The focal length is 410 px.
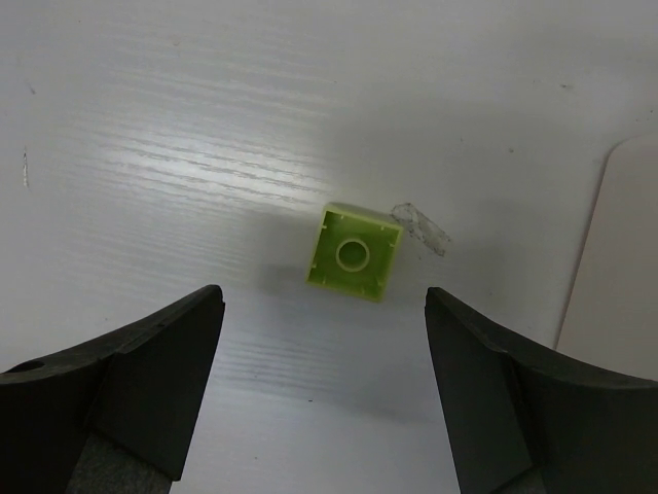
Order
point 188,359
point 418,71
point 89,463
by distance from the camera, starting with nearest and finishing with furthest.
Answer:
point 89,463 → point 188,359 → point 418,71

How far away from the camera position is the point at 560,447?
0.198ft

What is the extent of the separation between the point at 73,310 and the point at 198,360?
0.098m

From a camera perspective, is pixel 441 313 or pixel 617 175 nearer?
pixel 441 313

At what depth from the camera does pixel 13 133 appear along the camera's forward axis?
171 mm

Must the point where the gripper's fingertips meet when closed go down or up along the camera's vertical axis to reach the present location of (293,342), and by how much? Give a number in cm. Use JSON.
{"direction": "down", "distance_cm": 2.6}

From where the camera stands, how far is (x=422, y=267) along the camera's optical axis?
7.00 inches

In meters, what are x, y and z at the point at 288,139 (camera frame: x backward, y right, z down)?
(-0.169, -0.021, -0.044)

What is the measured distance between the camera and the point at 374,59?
0.536 feet

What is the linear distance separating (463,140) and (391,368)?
4.18 inches

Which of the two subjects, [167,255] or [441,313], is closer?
[441,313]

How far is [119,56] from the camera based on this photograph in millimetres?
165

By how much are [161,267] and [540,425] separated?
0.530 ft

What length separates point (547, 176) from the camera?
0.558ft

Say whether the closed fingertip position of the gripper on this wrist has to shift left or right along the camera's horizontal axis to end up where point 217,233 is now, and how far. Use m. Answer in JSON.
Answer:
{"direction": "left", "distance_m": 0.047}

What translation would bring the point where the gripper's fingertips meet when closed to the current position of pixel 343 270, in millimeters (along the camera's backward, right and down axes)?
(-11, 8, -9)

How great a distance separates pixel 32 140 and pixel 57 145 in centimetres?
1.1

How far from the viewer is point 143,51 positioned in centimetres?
16.5

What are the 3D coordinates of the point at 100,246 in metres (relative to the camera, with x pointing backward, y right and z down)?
(-0.179, -0.106, 0.001)

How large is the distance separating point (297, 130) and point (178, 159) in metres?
0.053

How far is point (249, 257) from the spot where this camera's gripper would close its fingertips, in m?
0.046

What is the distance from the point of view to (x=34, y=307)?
0.184 meters

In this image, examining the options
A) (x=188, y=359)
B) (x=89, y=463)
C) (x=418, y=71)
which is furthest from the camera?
(x=418, y=71)

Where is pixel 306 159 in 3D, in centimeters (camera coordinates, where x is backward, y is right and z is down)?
(-17.1, -1.3, -3.6)

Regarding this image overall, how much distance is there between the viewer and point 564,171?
0.170 meters

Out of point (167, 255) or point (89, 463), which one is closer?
point (89, 463)

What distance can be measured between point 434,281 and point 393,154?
5.8 centimetres
